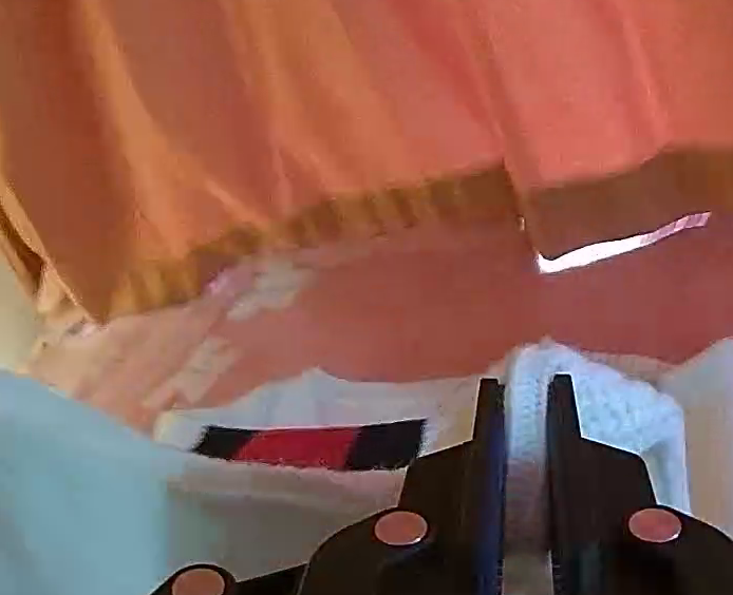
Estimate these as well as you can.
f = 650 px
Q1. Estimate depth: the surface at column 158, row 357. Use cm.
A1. 74 cm

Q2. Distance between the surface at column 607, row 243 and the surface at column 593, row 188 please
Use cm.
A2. 6 cm

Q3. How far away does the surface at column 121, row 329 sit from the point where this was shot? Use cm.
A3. 84 cm

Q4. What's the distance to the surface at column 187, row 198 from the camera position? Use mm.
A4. 735 mm

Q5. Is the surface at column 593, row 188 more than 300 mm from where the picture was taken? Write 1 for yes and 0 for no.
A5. 1

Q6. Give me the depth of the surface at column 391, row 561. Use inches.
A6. 3 in

